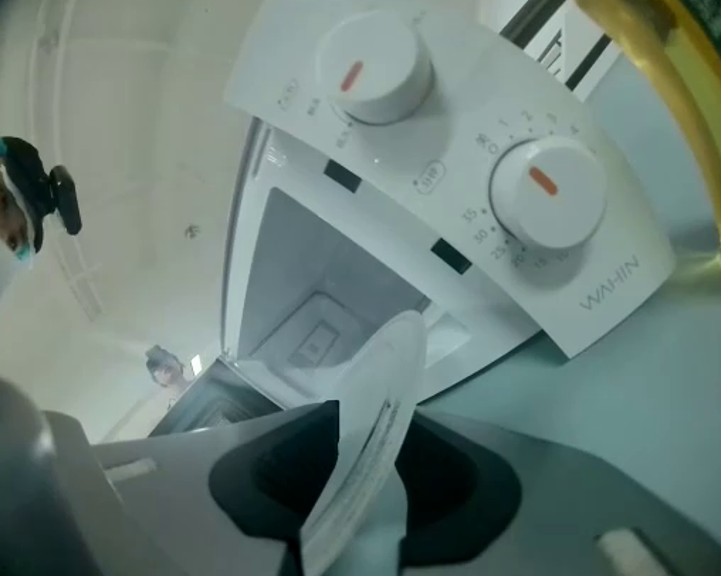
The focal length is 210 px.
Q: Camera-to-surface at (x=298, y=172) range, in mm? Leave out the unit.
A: 126
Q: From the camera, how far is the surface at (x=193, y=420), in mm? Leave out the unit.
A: 228
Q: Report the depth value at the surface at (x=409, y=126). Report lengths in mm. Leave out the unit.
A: 69
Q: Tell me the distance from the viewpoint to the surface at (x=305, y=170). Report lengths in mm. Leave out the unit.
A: 124
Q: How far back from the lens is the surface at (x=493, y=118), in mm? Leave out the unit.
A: 57
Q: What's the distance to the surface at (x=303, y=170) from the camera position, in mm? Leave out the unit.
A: 124
